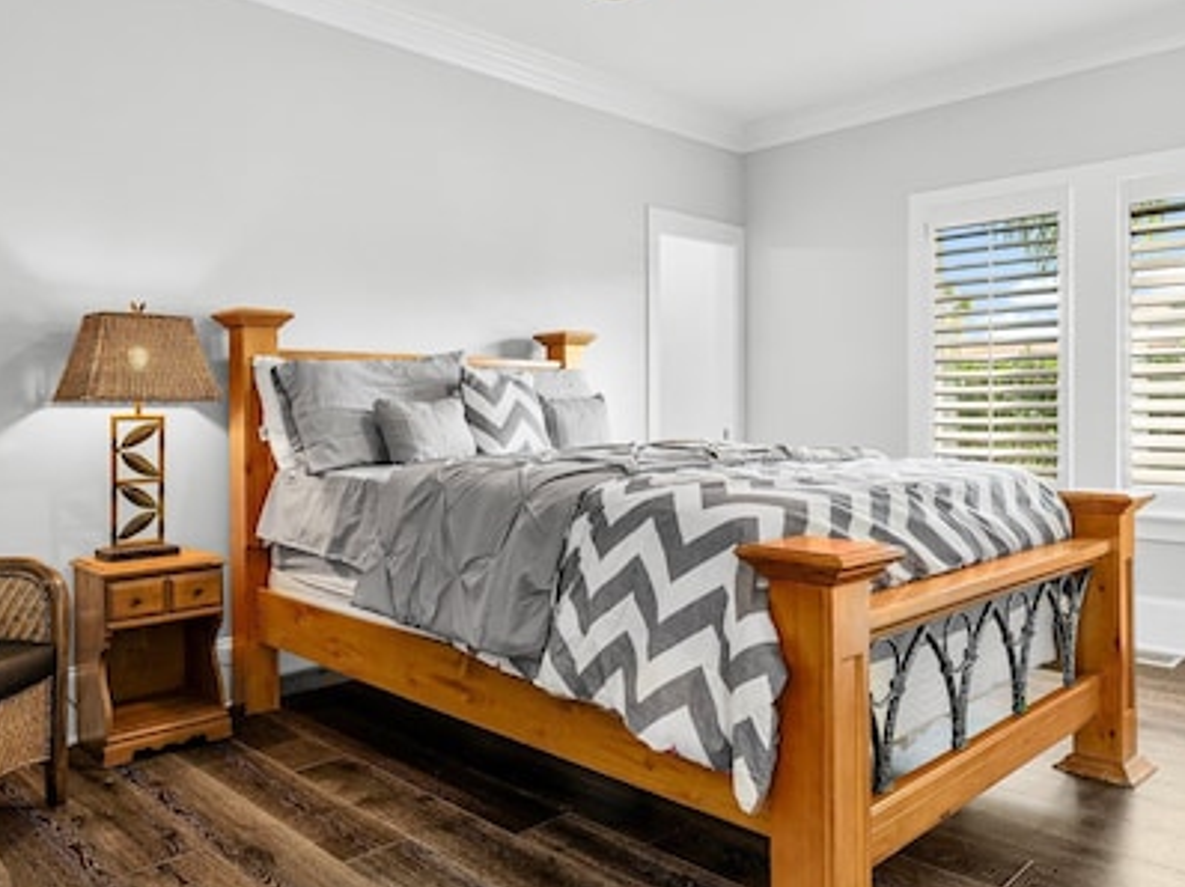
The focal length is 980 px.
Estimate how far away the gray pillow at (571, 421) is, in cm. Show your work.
Endpoints: (544, 420), (609, 420)
Actual size ~ 26.9 cm
Apparent size = 609 - 544 = 65 px
Distance from the camera = focal length * actual size / apparent size = 980 * 26.9 / 65 = 405.6 cm
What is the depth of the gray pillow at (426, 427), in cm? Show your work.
Endpoints: (379, 432), (470, 427)
Actual size ~ 31.8 cm
Apparent size = sqrt((470 - 379)**2 + (432 - 427)**2) = 91 px
Distance from the camera = focal length * actual size / apparent size = 980 * 31.8 / 91 = 342.5 cm
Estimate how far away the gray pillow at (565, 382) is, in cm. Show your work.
Endpoints: (532, 384), (593, 384)
Actual size ~ 27.1 cm
Apparent size = 593 - 532 = 61 px
Distance from the camera = focal length * actual size / apparent size = 980 * 27.1 / 61 = 435.4 cm
